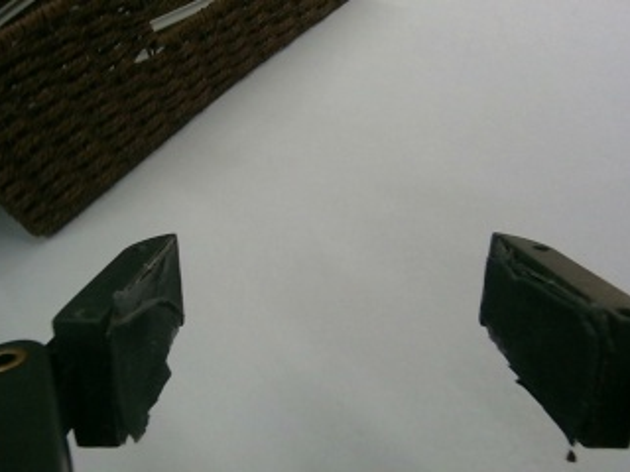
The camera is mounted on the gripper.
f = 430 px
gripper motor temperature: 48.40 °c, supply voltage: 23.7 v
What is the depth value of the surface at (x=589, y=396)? roughly 7.0 centimeters
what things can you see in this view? there's a dark brown woven basket on a white surface, plus the gripper's two dark fingers.
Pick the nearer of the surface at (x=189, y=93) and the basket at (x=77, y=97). the basket at (x=77, y=97)
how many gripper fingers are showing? two gripper fingers are showing.
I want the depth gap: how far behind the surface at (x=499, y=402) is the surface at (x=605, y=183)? roughly 5.5 centimeters
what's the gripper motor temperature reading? the gripper motor temperature is 48.40 °c.
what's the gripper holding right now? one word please nothing
